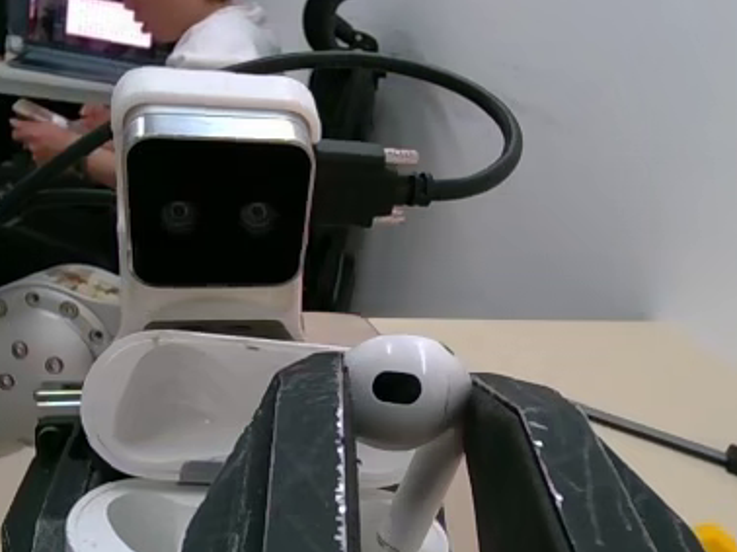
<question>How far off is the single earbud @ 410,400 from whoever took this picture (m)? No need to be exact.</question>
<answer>Relative to the camera, the single earbud @ 410,400 sits at a depth of 0.10 m.</answer>
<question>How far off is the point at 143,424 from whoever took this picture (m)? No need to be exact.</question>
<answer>Relative to the camera, the point at 143,424 sits at a depth of 0.14 m.</answer>
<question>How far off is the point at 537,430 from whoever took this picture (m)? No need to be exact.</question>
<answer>Relative to the camera, the point at 537,430 sits at a depth of 0.08 m.</answer>
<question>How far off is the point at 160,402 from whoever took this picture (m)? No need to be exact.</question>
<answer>Relative to the camera, the point at 160,402 sits at a depth of 0.14 m.</answer>
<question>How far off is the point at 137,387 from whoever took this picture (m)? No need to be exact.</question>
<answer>Relative to the camera, the point at 137,387 sits at a depth of 0.14 m.</answer>
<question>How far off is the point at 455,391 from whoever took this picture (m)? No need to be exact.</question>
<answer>Relative to the camera, the point at 455,391 sits at a depth of 0.10 m.</answer>
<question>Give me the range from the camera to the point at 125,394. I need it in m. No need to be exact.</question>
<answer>The picture puts the point at 125,394 at a depth of 0.14 m.</answer>
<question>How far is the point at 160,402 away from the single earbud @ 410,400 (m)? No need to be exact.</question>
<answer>The vector from the point at 160,402 to the single earbud @ 410,400 has a length of 0.07 m.</answer>
